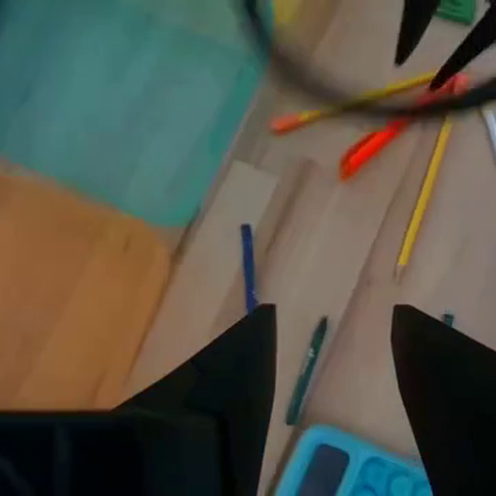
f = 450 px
Q: Does the right side of the frame lie nearer to the yellow stick at (433, 167) than the left side does?
A: yes
Q: Is it true that the yellow stick at (433, 167) is anywhere but the left half of the image?
A: yes
